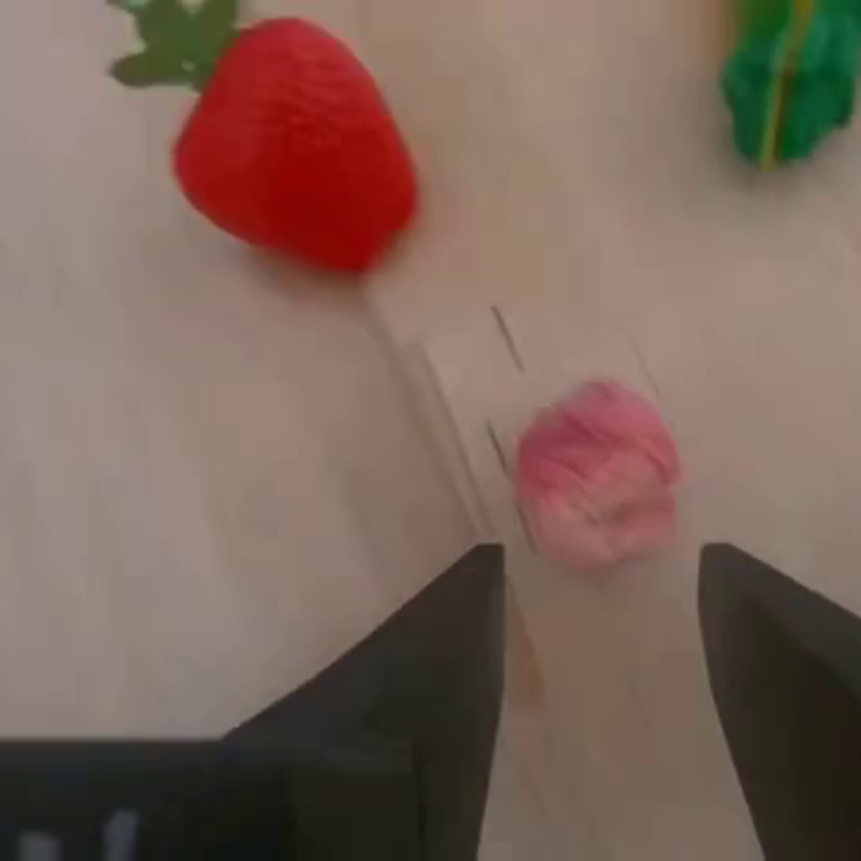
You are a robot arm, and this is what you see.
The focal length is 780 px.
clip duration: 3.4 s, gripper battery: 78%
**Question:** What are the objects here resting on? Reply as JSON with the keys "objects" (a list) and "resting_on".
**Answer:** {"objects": ["red strawberry-shaped item", "crumpled pink item", "shiny green item"], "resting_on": "pale wood-look surface"}

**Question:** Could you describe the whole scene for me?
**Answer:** A dark two-jawed gripper reaches in from the bottom over a pale wood-look surface. Just beyond its tips is a crumpled pink item, with a red strawberry-shaped item at the upper left and a shiny green item at the upper right. The picture is a little blurry and dim.

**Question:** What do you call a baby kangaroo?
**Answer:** A joey

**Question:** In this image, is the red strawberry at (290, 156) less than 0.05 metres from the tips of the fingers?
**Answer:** no

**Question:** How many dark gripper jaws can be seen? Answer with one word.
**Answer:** Two

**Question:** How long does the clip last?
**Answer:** The clip lasts 3.4 seconds.

